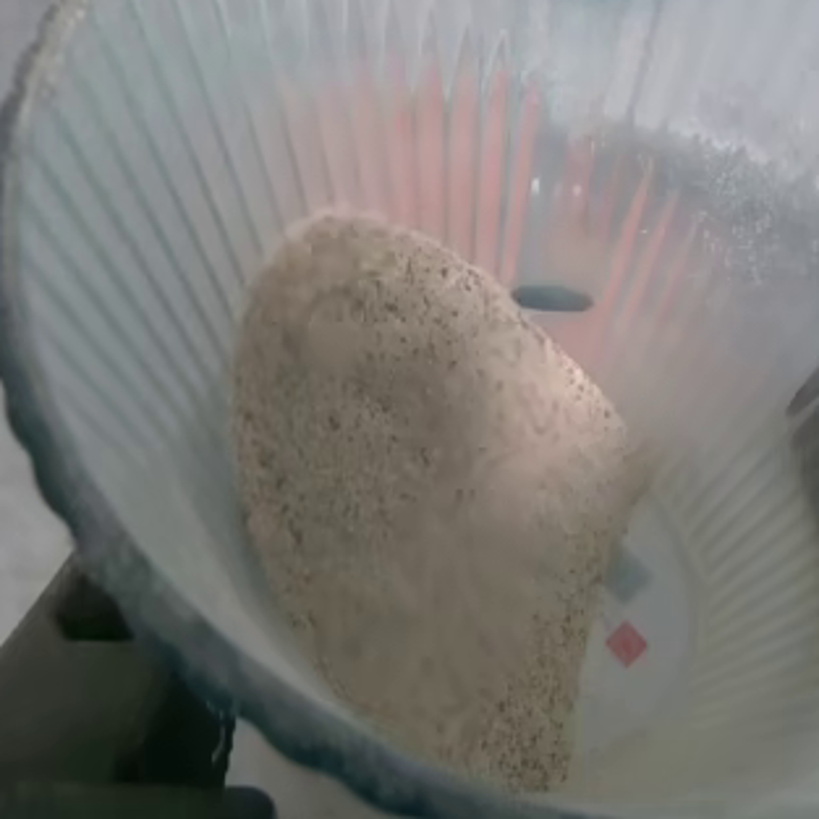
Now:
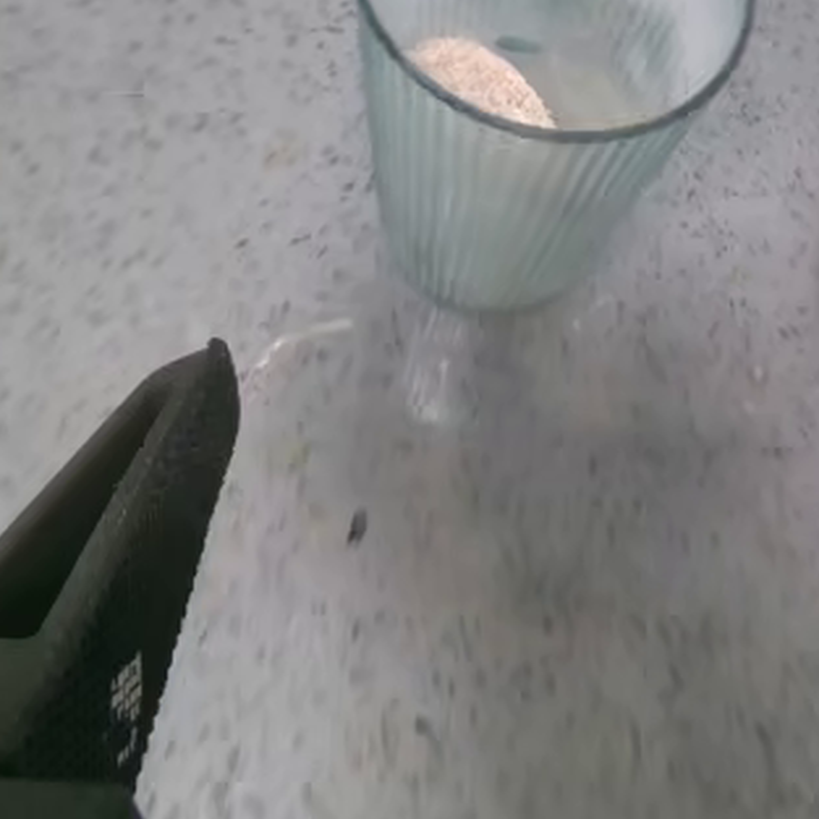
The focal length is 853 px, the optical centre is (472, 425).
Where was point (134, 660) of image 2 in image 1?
on the gripper
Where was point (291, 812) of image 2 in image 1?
out of view
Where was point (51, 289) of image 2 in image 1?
out of view
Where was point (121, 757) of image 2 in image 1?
on the gripper
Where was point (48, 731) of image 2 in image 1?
on the gripper
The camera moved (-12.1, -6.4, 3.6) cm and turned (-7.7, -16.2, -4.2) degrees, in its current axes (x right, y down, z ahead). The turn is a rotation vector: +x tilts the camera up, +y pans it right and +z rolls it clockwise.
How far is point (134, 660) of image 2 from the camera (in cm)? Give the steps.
In image 1: it moves with the camera, so can't triangulate
Depth by eye: about 8.3 cm
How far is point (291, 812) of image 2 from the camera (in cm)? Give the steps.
In image 1: out of view, so can't triangulate
Depth by eye: about 22.2 cm
